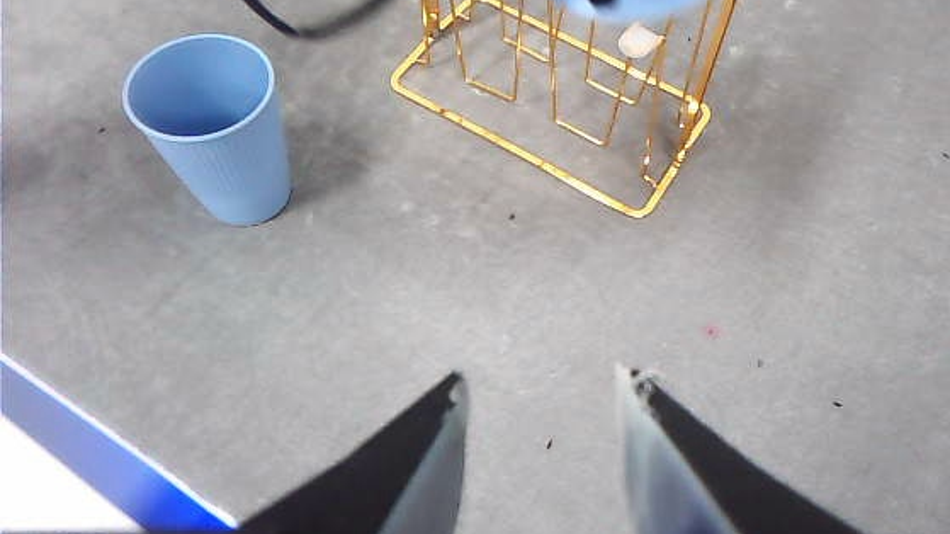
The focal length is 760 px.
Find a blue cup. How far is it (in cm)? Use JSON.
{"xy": [201, 99], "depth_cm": 49.2}
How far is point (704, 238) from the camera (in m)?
0.54
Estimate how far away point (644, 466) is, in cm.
11.4
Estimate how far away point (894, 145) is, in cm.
60.0
